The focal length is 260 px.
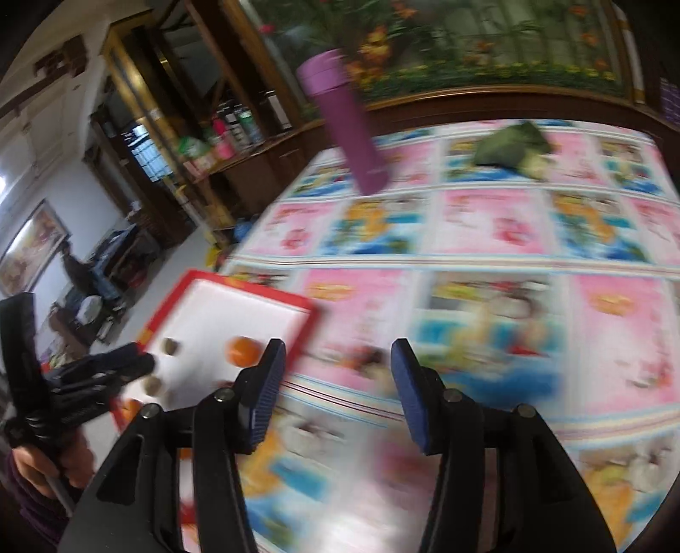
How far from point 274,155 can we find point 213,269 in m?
1.299

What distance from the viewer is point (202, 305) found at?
1.129 feet

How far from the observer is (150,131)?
5.027ft

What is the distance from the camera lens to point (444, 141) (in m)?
0.386

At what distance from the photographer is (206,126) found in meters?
1.659

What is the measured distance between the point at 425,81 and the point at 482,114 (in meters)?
0.299

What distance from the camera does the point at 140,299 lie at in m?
2.673

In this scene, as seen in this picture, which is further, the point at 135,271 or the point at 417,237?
the point at 135,271

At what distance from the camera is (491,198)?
0.275 m

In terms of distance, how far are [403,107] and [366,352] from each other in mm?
1157

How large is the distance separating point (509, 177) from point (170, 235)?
401.0cm

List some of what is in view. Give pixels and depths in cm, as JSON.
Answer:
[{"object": "orange", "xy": [242, 351], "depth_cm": 22.8}, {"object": "tray", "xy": [254, 289], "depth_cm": 29.4}]

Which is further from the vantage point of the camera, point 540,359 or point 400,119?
point 400,119

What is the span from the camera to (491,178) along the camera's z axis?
0.302 metres

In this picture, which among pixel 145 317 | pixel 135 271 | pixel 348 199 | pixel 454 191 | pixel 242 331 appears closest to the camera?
pixel 242 331

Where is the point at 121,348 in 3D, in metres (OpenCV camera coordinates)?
(-0.214, 0.067, 0.187)

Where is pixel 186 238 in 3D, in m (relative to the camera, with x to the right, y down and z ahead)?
(-2.186, -0.603, 3.319)

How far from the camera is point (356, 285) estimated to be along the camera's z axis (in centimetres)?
26.9
